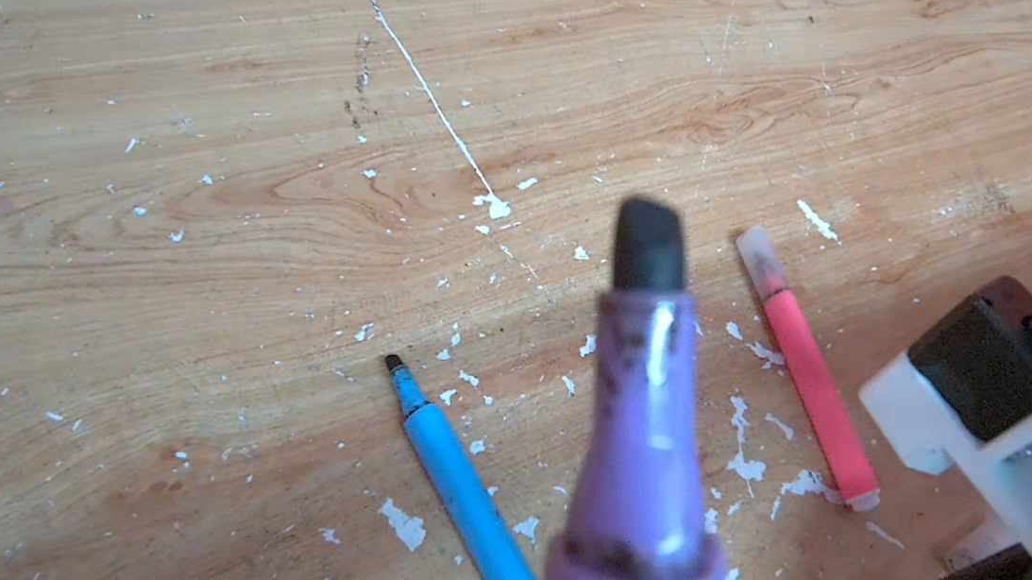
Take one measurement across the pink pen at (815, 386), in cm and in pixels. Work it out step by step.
Physical size: about 13.3 cm
Edge pixels: (750, 231), (868, 510)
Size in the image = sqrt((868 - 750)^2 + (510 - 231)^2) = 303 px
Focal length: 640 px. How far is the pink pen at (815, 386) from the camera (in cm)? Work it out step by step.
Distance = focal length * physical size / size in the image = 640 * 13.3 / 303 = 28.1 cm
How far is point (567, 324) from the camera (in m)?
0.28
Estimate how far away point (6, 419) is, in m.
0.21
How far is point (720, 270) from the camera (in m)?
0.32
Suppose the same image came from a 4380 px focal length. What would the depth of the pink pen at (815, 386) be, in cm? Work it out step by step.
Distance = focal length * physical size / size in the image = 4380 * 13.3 / 303 = 192.3 cm
